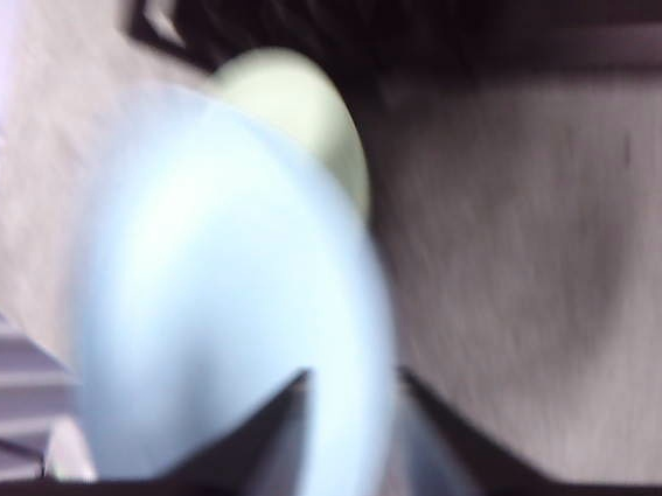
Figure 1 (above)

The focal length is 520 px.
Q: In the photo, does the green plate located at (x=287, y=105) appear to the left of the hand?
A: yes
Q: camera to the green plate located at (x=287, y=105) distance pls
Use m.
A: roughly 0.317 metres
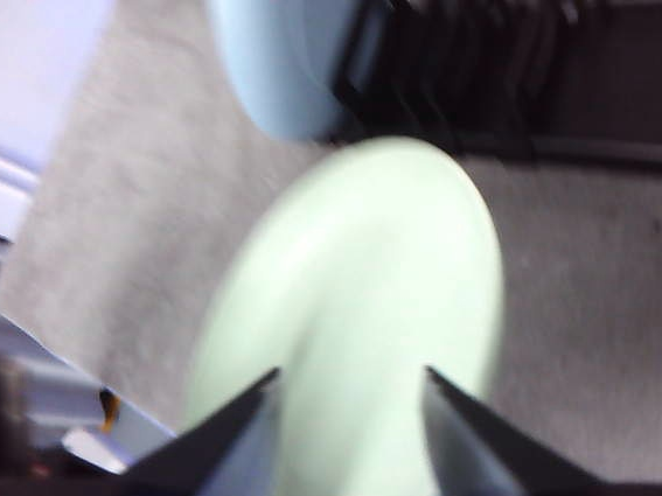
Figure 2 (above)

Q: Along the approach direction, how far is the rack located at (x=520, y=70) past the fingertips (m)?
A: roughly 0.202 metres
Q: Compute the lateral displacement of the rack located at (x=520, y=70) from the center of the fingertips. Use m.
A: right 0.094 metres
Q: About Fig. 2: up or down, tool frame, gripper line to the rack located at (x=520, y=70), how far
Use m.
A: up 0.074 metres
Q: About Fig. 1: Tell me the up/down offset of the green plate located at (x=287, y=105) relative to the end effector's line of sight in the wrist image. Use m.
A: up 0.055 metres
